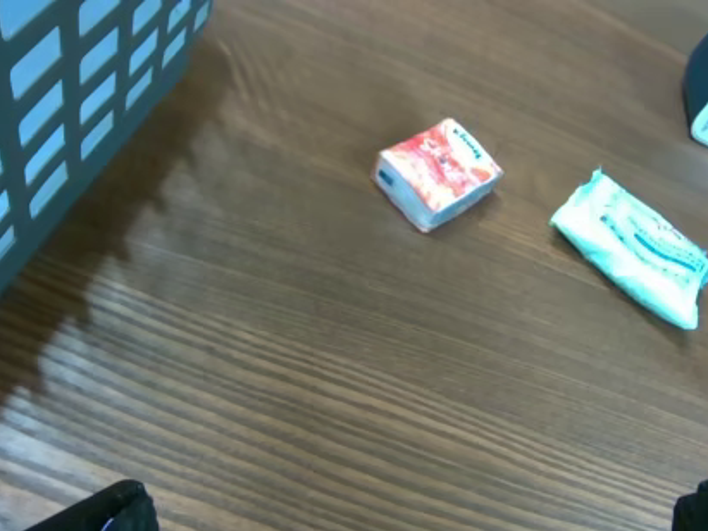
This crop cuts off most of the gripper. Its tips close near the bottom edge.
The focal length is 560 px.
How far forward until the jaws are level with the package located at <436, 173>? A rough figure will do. 11 in
